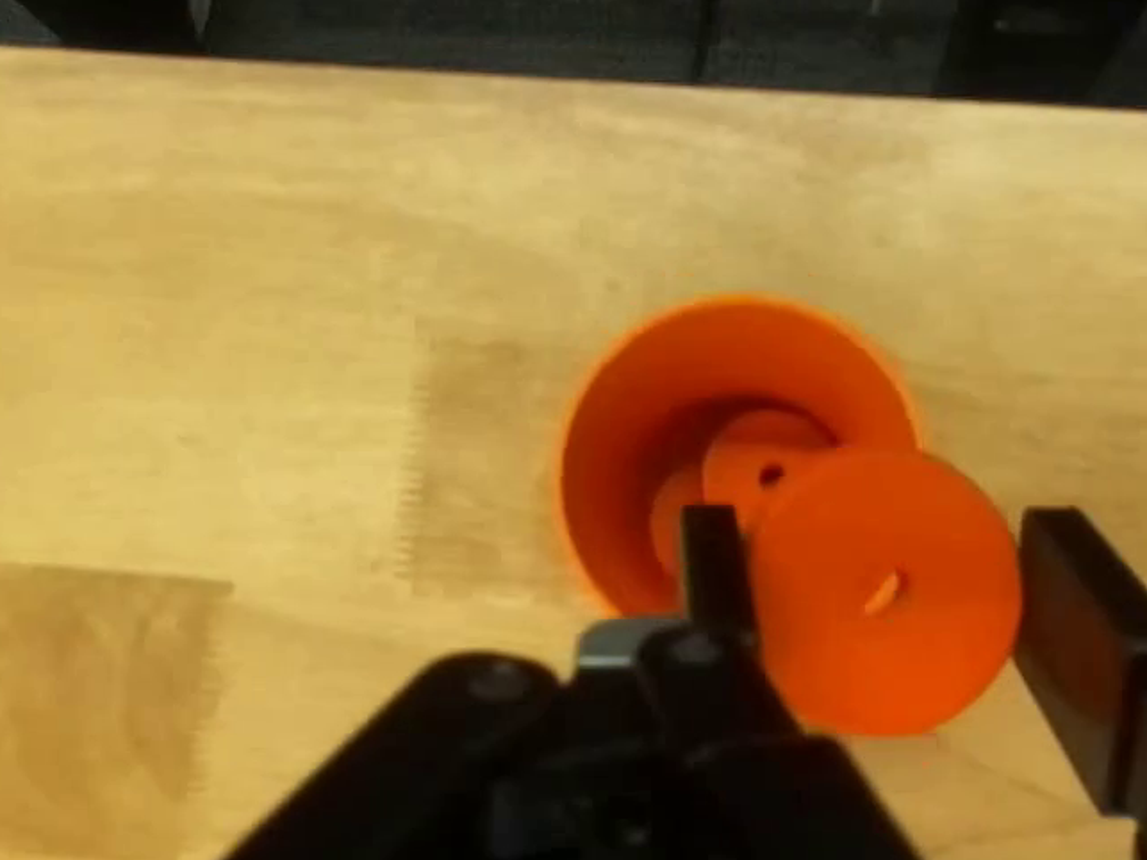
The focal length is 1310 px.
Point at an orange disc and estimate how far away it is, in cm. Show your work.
Location: (878, 546)
Endpoints: (885, 450), (885, 734)
Apparent size = 734 - 450 = 284 px
Physical size: about 3.6 cm
Depth = focal length * physical size / apparent size = 1310 * 3.6 / 284 = 16.6 cm
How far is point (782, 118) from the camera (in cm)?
36.5
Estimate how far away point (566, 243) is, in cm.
36.3
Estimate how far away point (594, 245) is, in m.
0.363
